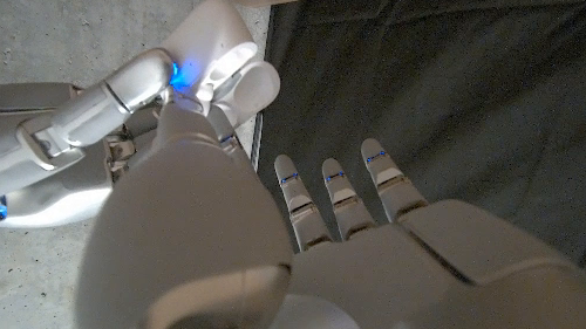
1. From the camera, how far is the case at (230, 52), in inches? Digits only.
5.0
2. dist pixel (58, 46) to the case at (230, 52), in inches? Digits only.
25.2
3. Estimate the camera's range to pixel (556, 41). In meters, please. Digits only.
0.371
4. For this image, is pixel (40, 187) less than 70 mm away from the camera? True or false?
false
